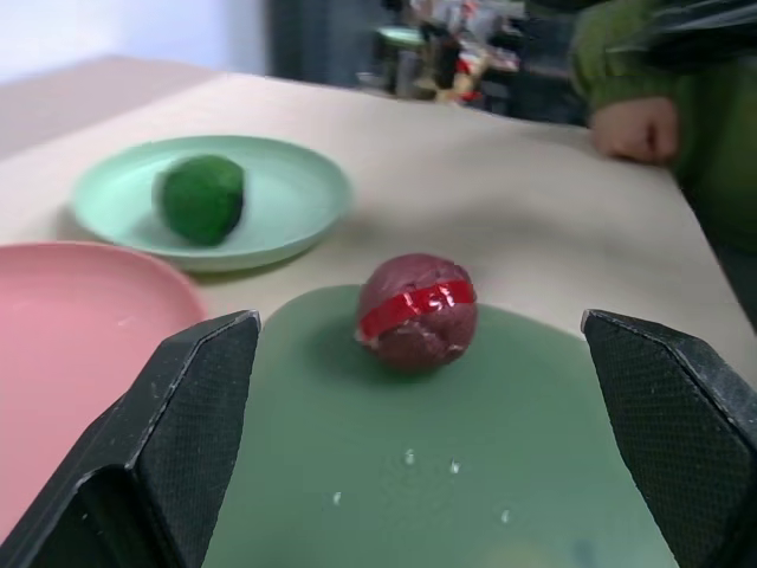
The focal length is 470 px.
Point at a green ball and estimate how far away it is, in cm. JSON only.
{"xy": [201, 189], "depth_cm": 29.4}
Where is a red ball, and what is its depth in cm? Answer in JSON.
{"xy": [427, 340], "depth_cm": 20.9}
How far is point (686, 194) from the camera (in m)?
0.532
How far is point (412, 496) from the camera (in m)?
0.184
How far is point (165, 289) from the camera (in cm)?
25.0
